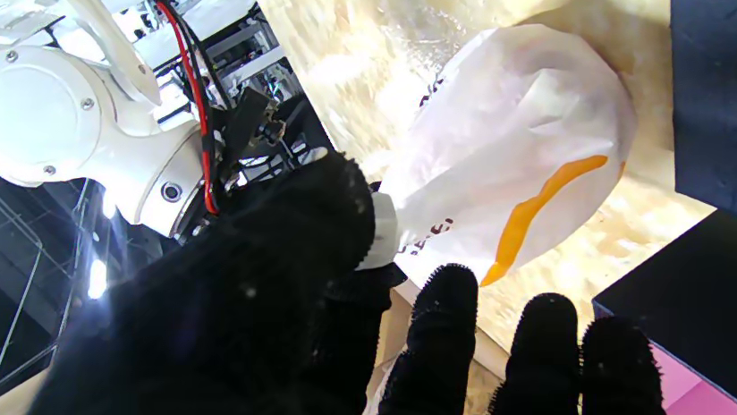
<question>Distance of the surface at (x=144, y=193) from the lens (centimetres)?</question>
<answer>29.3 centimetres</answer>
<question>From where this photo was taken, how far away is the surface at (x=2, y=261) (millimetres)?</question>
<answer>4031 millimetres</answer>
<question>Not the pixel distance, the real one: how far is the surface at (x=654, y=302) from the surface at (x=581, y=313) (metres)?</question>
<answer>0.211 metres</answer>
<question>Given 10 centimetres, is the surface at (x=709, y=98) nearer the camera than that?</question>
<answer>no</answer>
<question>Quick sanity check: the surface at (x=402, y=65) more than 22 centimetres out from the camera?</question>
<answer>yes</answer>
